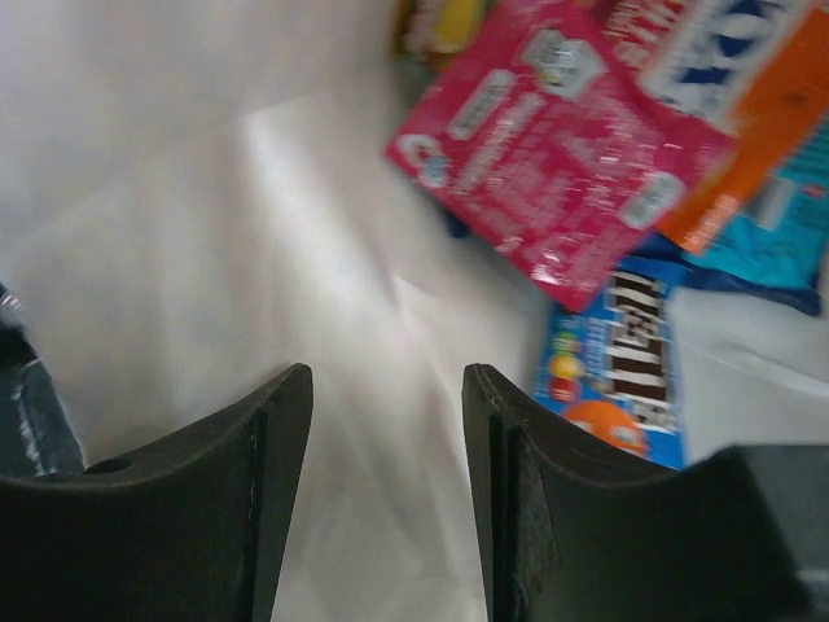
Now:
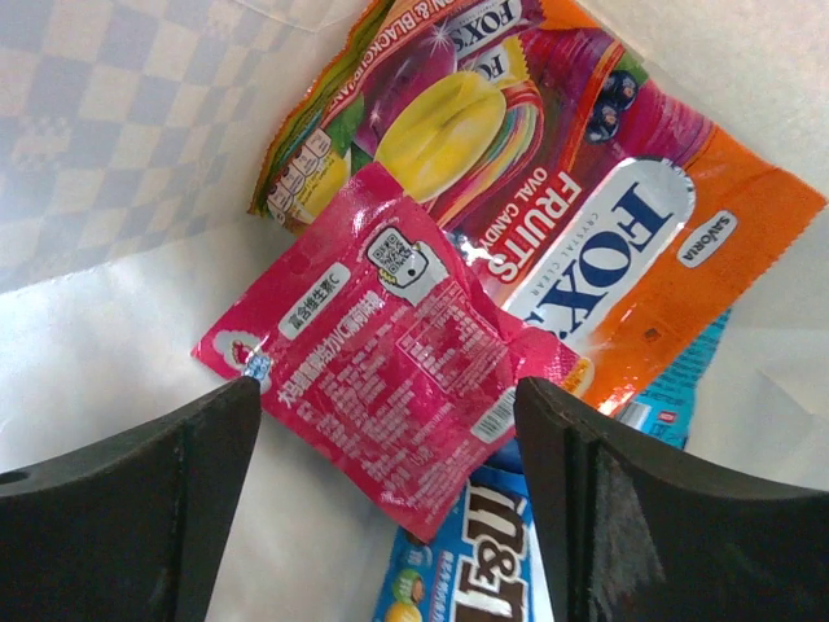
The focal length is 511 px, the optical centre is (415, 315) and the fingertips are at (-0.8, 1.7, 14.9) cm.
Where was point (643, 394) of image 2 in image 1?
[787, 169]
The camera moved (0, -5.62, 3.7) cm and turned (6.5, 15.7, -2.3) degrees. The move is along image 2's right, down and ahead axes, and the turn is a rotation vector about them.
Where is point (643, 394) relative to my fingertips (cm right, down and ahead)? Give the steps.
Match in image 1: (787, 169)
Lens distortion: small
Without the rotation = (787, 169) rotated by (-6.5, -15.7, 2.3) degrees = (603, 256)
Disparity in y = 256 − 394 = -138 px
Pixels from centre = 256 − 315 = -59 px
Depth = (focal length × move down − pixels from centre × move ahead) / disparity = (511 × (-5.62) − (-59) × 3.7) / (-138) = (-2871.82 − (-218.3)) / (-138) = -2653.52 / (-138) = 19.2 cm
Right of the camera = (x − centre x) × depth / focal length = (643 − 415) × 19.2 / 511 = 8.6 cm
Down from the camera = (y − centre y) × depth / focal length = (394 − 315) × 19.2 / 511 = 3.0 cm
Offset = (right, down, depth) − fingertips = (8.6, 3.0, 19.2) − (-0.8, 1.7, 14.9) = (9.4, 1.3, 4.3) cm
Would the fingertips close on that exact spot? no
